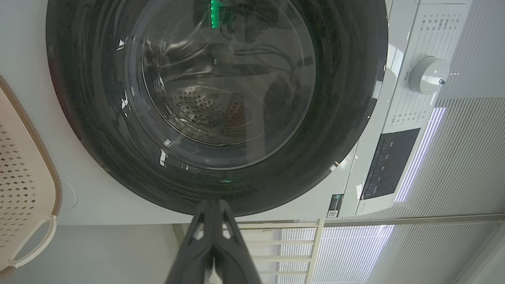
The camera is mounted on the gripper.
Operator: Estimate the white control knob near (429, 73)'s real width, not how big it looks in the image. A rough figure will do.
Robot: About 5cm.
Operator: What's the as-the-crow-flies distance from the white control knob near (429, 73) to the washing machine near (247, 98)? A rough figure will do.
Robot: About 27cm.
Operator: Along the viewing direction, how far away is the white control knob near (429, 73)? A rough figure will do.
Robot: About 34cm.
